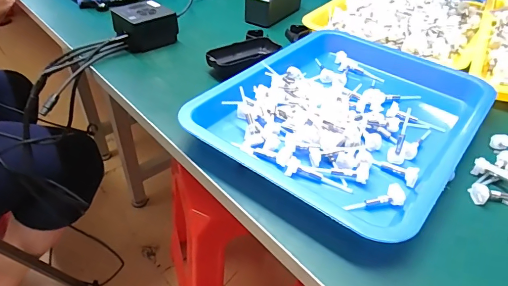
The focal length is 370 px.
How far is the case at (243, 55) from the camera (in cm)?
54.1
